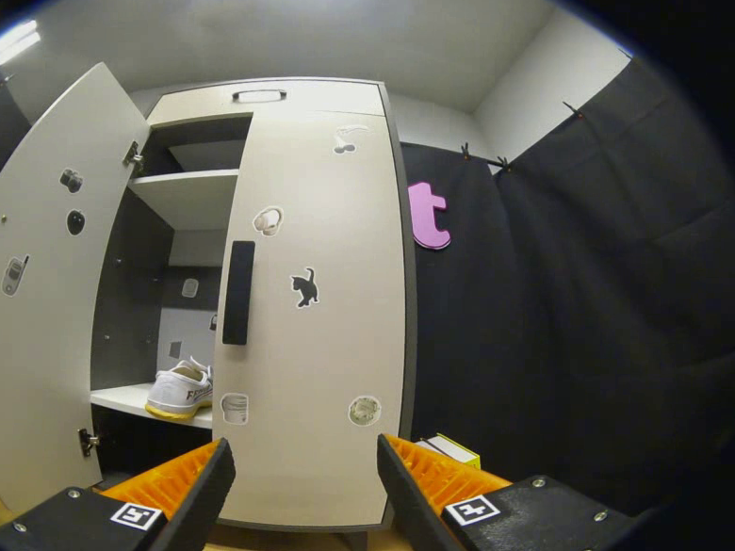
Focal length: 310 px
range delta the grey shoe cabinet at (261, 95) minus the white shoe at (181, 390): 18 centimeters
closer to viewer the spot at pixel (325, 116) vs the spot at pixel (219, 345): The spot at pixel (219, 345)
the spot at pixel (407, 333) depth from viewpoint: 38 centimeters
the spot at pixel (129, 486)-the spot at pixel (268, 230) closer to camera: The spot at pixel (129, 486)
